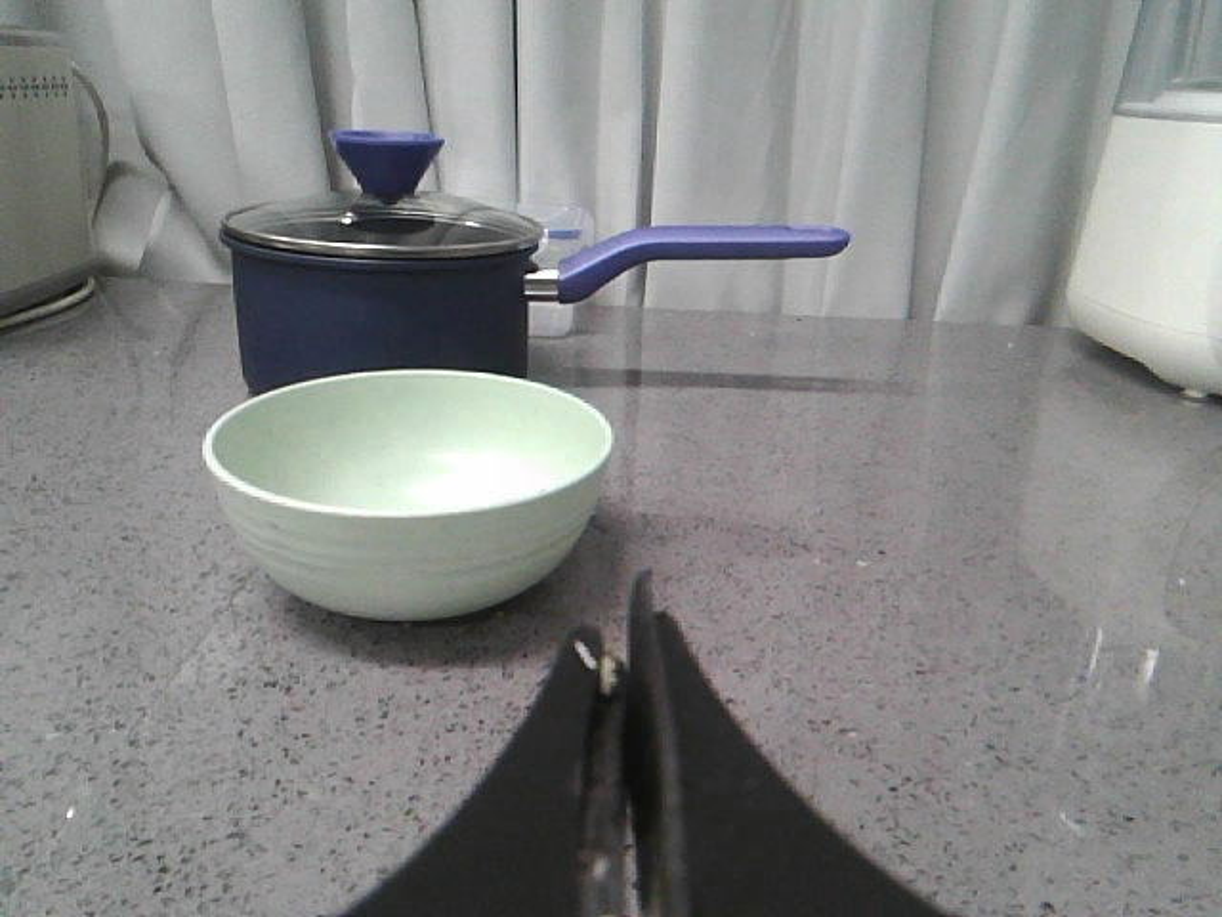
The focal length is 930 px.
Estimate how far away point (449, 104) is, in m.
0.707
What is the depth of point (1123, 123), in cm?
59.5
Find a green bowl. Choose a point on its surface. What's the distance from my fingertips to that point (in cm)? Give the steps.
Where the fingertips would meet: pixel (622, 692), depth ≈ 11.7 cm
Green bowl: pixel (401, 495), depth ≈ 37.3 cm
Ahead = object depth - fingertip depth = 37.3 - 11.7 = 25.6 cm
Right of the fingertips ≈ -8.7 cm
Down from the fingertips ≈ -0.9 cm
Total distance = √(ahead² + right² + down²) = √(25.6² + (-8.7)² + (-0.9)²) = 27.1 cm
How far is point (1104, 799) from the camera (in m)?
0.242
